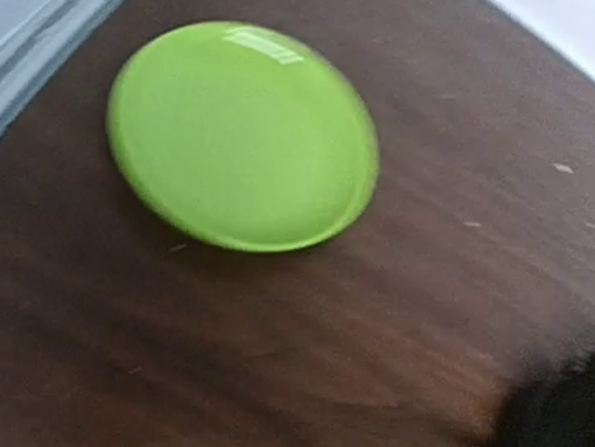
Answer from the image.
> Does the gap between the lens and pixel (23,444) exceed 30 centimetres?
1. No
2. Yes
1.
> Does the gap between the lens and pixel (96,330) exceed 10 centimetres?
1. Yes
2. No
1.
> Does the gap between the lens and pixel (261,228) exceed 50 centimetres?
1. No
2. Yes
1.
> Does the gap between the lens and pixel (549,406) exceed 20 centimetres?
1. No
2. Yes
2.
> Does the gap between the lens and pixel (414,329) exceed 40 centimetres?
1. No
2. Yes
1.
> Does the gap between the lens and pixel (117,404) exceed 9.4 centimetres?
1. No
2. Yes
2.
